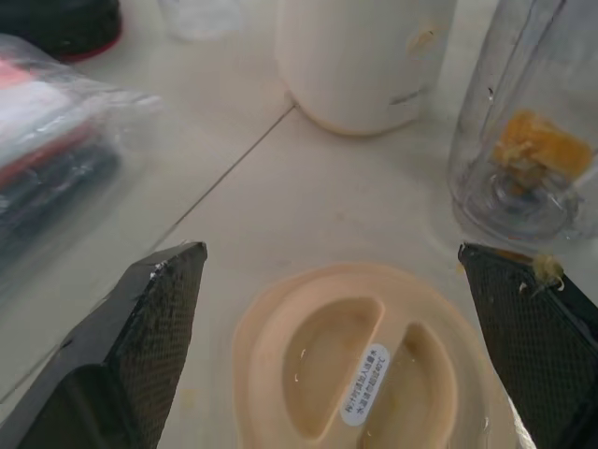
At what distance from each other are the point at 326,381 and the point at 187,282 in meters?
0.121

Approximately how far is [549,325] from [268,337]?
13.7 cm

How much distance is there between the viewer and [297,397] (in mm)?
176

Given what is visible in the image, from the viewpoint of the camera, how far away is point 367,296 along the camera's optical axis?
19.4cm

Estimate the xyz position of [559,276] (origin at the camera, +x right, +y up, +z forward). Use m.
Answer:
(0.051, -0.010, 0.069)

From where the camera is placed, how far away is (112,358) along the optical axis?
56mm

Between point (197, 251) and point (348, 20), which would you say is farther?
point (348, 20)

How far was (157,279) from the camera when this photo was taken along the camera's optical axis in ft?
0.231

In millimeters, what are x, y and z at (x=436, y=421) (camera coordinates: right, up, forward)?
(65, -89, 164)

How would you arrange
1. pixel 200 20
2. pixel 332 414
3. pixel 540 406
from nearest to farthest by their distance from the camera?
1. pixel 540 406
2. pixel 332 414
3. pixel 200 20

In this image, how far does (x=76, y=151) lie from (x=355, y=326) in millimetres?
222

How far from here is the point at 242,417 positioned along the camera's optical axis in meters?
0.166

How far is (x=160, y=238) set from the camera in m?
0.249

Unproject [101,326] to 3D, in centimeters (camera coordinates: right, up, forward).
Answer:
(-3.2, -1.7, 6.1)

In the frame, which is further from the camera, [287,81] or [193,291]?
[287,81]

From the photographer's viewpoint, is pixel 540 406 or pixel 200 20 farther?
pixel 200 20

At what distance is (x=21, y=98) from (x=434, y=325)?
30.0cm

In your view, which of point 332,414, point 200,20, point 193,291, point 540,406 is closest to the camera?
point 540,406

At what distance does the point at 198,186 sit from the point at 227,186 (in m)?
0.022

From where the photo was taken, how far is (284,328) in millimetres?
186

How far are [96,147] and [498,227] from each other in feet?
0.949

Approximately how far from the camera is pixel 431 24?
0.805 ft

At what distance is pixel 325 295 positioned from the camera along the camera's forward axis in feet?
0.647
